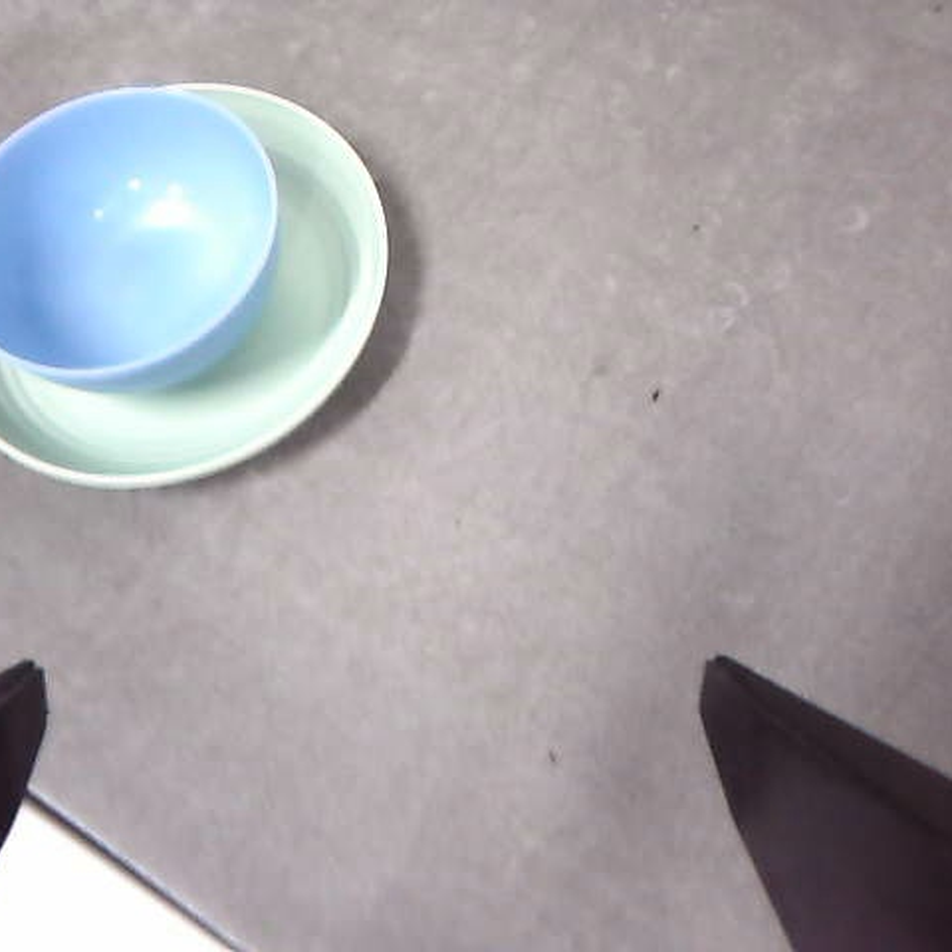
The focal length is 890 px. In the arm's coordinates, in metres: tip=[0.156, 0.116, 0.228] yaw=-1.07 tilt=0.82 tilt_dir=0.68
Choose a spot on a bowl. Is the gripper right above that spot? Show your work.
Bowl: pixel (114, 233)
Going straight down, the gripper lands at: (482, 812)
Offset right in the image ≈ -0.152 m
Offset up in the image ≈ 0.241 m
Image right, in the arm's axes = (cos(yaw), sin(yaw)) = (cos(-1.07), sin(-1.07)) = (0.480, -0.877)
Image up, in the arm's axes = (-sin(yaw), cos(yaw)) = (0.877, 0.480)
Move = offset right × image right + offset up × image up = -0.152 × (0.480, -0.877) + 0.241 × (0.877, 0.480) = (0.138, 0.249) m
New position = tip + move = (0.156, 0.116) + (0.138, 0.249) = (0.294, 0.365) m
Distance to move = √(0.138² + 0.249²) = 0.285 m
Lined up (within 0.02 m)? 0.285 ≥ 0.02, so no
